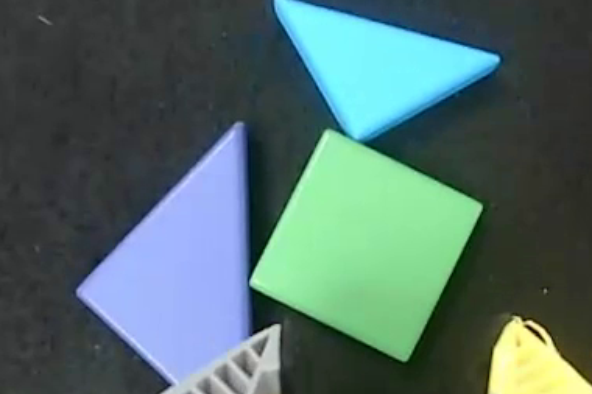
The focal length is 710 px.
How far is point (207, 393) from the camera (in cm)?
11.3
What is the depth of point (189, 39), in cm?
15.0
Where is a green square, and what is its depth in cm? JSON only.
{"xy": [366, 243], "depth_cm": 13.7}
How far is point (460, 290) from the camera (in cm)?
14.6
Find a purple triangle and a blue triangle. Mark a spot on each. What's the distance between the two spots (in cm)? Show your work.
Purple triangle: at (179, 267), depth ≈ 13.7 cm
Blue triangle: at (377, 66), depth ≈ 14.0 cm
Offset across the image ≈ 5.5 cm
Depth offset = 14.0 − 13.7 = 0.3 cm
Straight-line distance = √(offset across the image² + depth offset²) = √(5.5² + 0.3²) = 5.5 cm
